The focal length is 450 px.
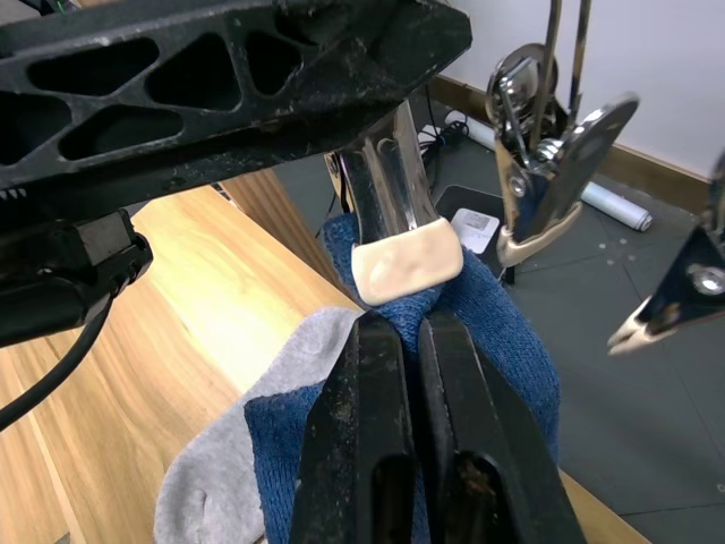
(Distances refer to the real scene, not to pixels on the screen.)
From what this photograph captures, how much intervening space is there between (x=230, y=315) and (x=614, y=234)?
0.924 metres

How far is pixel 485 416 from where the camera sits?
0.063 m

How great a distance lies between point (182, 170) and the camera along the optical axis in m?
0.069

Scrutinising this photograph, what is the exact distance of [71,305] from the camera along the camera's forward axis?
3.62 inches

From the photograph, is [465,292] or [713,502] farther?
[713,502]

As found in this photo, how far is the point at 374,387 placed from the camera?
0.222ft

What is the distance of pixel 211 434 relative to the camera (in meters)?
0.292

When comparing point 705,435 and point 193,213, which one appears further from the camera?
point 705,435

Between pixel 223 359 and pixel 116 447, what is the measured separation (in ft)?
0.322

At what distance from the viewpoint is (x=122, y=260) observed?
0.359 ft

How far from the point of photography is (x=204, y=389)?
1.063 ft

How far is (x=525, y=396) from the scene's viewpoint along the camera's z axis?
99mm

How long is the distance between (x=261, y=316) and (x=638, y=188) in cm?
100.4

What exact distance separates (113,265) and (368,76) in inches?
3.00

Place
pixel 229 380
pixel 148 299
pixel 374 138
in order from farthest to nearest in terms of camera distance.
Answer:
pixel 148 299
pixel 229 380
pixel 374 138

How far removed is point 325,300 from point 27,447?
0.260 metres

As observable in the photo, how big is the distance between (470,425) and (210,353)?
31.0cm

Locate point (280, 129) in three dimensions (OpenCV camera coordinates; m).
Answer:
(-0.013, -0.022, 0.069)

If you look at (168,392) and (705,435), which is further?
(705,435)

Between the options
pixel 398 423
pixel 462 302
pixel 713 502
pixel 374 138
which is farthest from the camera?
pixel 713 502

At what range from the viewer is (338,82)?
0.217 ft

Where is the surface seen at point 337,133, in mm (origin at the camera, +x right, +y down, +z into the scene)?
(-4, -23, 74)

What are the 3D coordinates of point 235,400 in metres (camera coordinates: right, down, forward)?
(-0.090, 0.093, 0.312)
